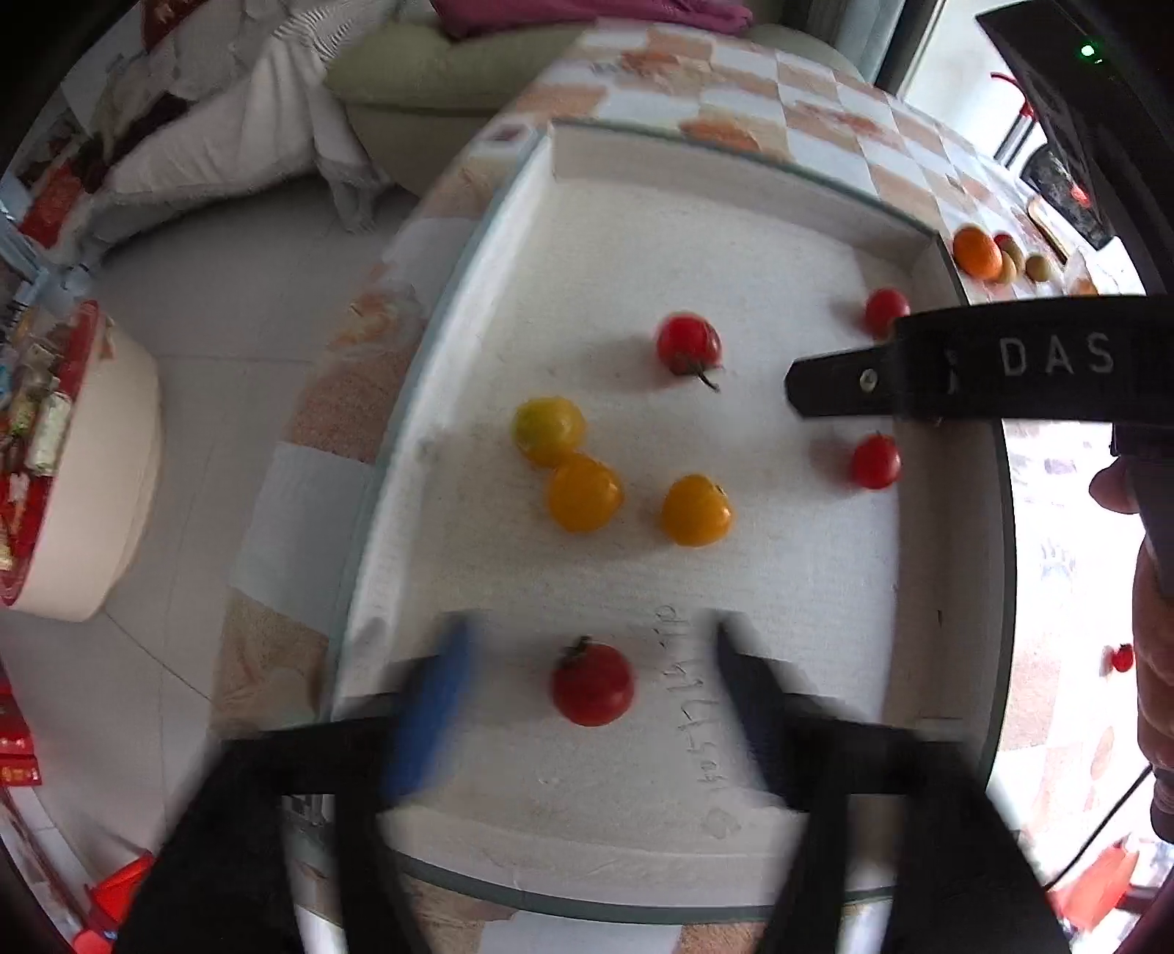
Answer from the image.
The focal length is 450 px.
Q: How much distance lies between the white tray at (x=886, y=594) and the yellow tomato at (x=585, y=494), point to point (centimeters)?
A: It's about 11.4 centimeters.
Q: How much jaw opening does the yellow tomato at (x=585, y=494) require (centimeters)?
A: 2.0 centimeters
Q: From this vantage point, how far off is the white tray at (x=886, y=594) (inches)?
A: Somewhere near 5.3 inches.
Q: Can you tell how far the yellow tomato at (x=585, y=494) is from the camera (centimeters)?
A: Close to 12.5 centimeters.
